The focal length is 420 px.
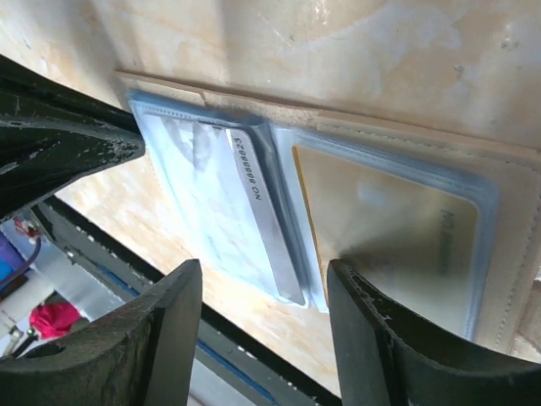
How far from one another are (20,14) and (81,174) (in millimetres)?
83

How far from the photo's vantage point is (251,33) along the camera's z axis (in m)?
0.112

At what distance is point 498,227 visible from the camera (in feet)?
0.330

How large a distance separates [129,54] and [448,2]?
11.5 centimetres

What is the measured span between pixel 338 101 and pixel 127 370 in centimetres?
7.8

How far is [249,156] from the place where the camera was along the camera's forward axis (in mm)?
135

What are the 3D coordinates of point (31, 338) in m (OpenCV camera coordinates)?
(-1.552, 0.878, 2.736)

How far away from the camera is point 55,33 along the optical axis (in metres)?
0.180

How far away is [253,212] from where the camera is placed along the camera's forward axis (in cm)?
15.4

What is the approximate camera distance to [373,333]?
0.272ft

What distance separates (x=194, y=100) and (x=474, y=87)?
0.091 m

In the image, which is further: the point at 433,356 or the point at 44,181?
the point at 44,181

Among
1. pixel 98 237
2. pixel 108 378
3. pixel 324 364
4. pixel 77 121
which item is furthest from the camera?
pixel 98 237

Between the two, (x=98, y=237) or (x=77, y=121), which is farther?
(x=98, y=237)

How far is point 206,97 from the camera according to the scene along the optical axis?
0.140m

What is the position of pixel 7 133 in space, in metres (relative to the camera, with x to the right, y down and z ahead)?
(-0.085, -0.022, 0.136)

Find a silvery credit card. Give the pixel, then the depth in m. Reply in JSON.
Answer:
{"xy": [218, 191], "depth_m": 0.161}

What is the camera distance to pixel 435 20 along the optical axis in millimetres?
81
